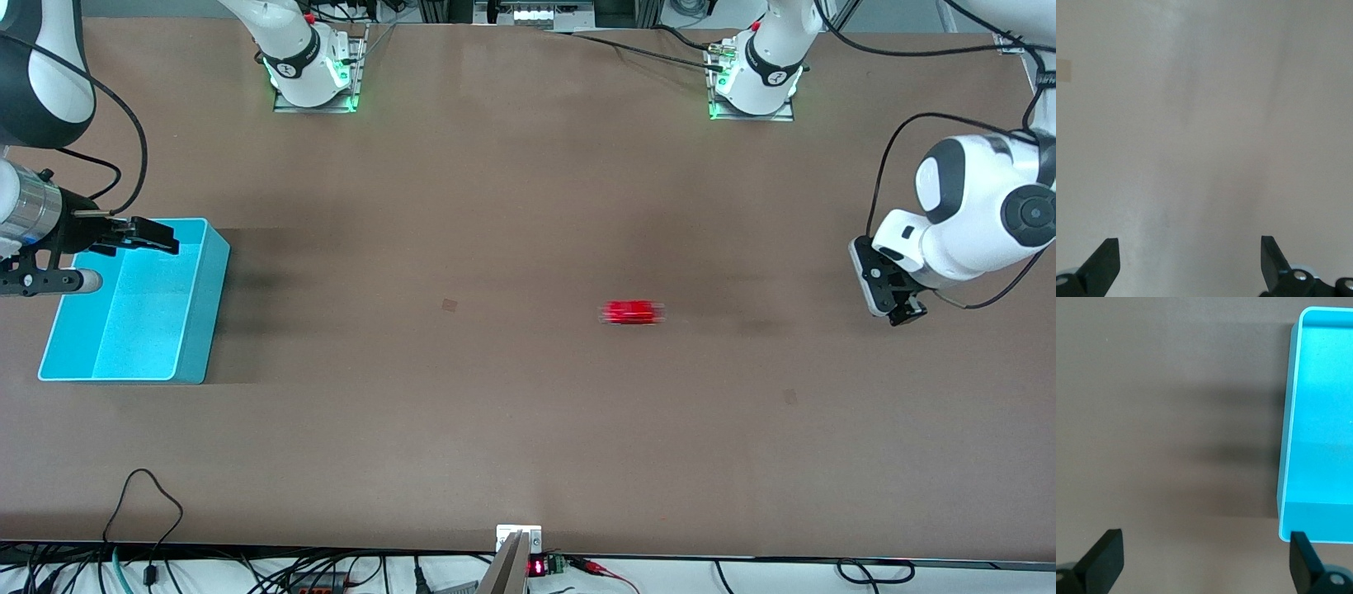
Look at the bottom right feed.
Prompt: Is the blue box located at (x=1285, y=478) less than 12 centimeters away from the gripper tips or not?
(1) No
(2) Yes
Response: (1) No

